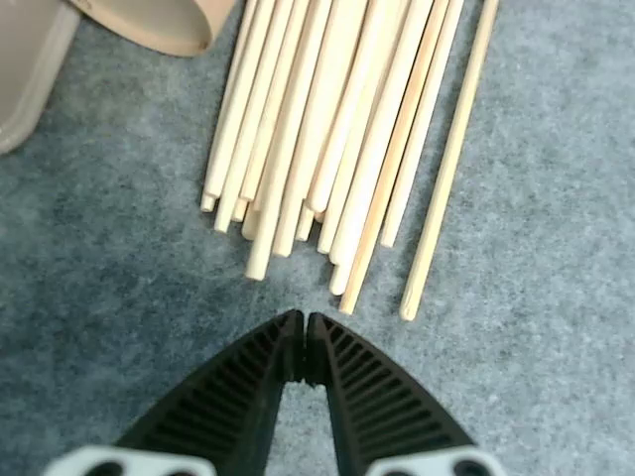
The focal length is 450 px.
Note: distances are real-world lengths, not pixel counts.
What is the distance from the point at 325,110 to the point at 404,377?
0.093 metres

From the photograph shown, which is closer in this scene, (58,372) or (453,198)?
(58,372)

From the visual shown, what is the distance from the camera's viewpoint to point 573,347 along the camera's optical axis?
0.158 meters

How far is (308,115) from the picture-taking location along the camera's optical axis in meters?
0.149

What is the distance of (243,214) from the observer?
144 millimetres

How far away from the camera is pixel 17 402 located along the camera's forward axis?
12.6 centimetres

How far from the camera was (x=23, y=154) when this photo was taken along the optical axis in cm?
14.2

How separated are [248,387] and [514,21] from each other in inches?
7.07

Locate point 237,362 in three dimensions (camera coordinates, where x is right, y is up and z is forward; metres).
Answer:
(-0.021, -0.028, 0.102)

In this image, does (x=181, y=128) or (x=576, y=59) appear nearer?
(x=181, y=128)

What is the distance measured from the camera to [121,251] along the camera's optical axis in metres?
0.140

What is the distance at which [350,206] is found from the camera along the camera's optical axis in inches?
5.77

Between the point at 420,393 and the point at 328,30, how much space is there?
0.423 ft

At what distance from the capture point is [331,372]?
0.099 metres

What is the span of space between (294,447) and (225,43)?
0.139 meters

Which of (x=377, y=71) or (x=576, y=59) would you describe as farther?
(x=576, y=59)

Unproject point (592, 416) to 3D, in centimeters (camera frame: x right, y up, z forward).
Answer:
(9.0, -6.1, 15.3)

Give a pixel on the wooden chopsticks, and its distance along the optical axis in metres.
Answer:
[327, 129], 0.151 metres
